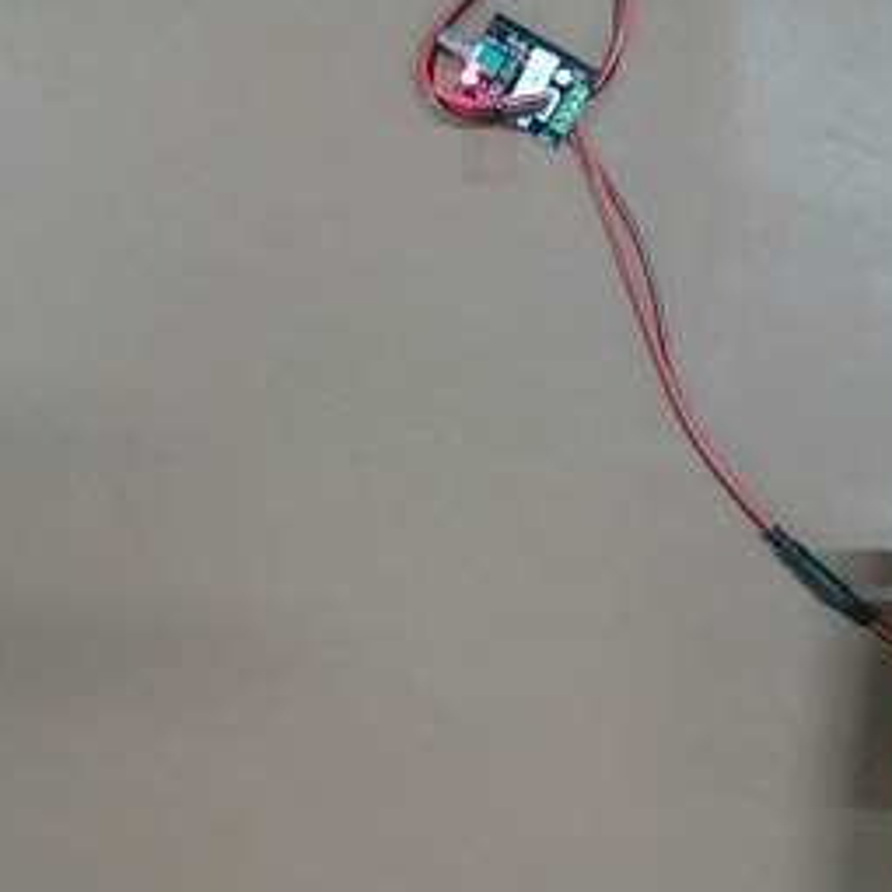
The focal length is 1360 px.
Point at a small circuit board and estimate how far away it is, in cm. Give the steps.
Location: (512, 68)
Opposite edges: (472, 49), (577, 112)
Size in the image = √((577 - 472)² + (112 - 49)²) = 122 px
Real size ≈ 4.9 cm
Depth = focal length · real size / size in the image = 1360 · 4.9 / 122 = 54.6 cm
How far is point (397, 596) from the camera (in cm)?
59.5
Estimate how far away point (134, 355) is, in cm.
57.9
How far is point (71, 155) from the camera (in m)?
0.565
